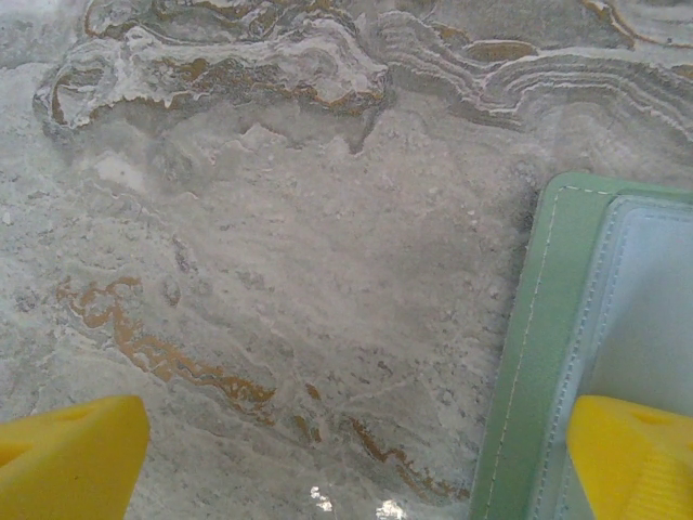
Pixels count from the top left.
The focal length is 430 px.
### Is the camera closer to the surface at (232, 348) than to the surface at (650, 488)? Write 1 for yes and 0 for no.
0

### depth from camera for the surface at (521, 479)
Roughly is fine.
Roughly 10 centimeters from the viewpoint.

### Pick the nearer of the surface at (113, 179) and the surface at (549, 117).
Closer: the surface at (549, 117)

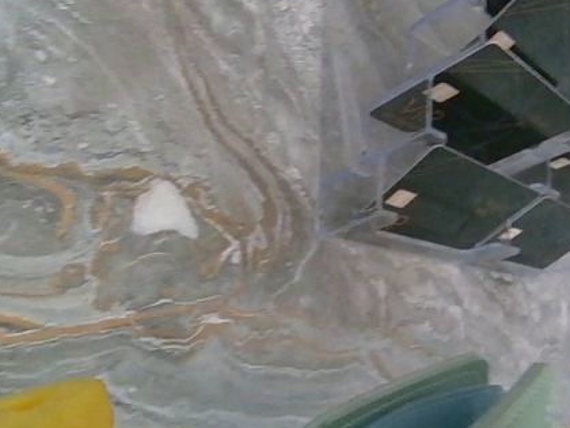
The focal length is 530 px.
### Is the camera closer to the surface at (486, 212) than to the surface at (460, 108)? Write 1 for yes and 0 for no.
0

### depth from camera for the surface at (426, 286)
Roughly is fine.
Roughly 25 centimeters from the viewpoint.

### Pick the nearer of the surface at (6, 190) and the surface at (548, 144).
Closer: the surface at (6, 190)

